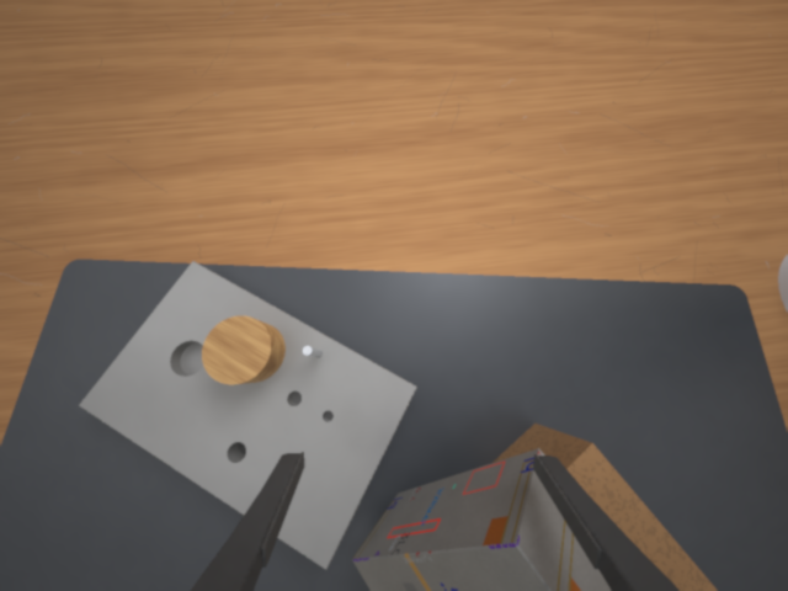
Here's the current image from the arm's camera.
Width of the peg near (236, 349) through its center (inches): 1.4 in
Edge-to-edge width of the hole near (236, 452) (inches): 0.4 in
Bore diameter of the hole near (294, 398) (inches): 0.3 in
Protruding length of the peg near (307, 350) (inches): 1.0 in
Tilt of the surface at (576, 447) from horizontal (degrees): 90°
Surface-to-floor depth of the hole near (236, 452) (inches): 0.5 in
